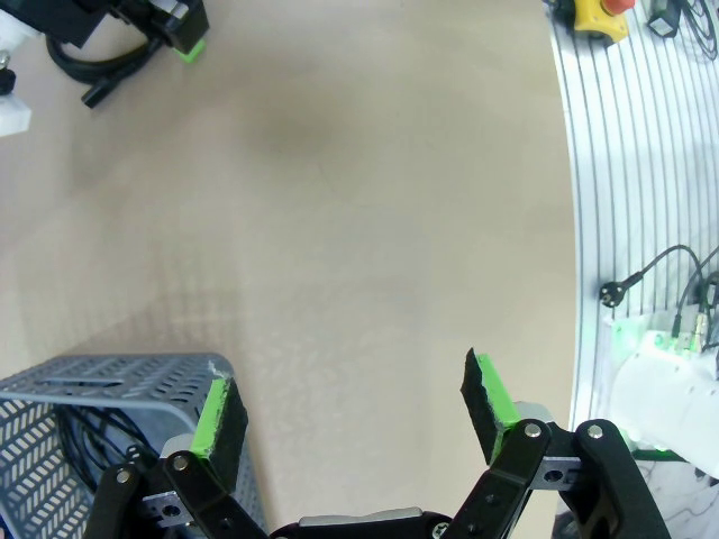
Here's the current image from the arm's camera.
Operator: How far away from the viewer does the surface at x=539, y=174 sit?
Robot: The camera sees the surface at x=539, y=174 at a depth of 329 mm.
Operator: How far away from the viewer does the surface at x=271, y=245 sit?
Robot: The camera sees the surface at x=271, y=245 at a depth of 317 mm.
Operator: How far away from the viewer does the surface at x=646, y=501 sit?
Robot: The camera sees the surface at x=646, y=501 at a depth of 62 mm.
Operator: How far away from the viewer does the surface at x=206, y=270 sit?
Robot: The camera sees the surface at x=206, y=270 at a depth of 314 mm.
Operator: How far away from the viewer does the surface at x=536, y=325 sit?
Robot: The camera sees the surface at x=536, y=325 at a depth of 346 mm.
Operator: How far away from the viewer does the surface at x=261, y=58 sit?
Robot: The camera sees the surface at x=261, y=58 at a depth of 296 mm.
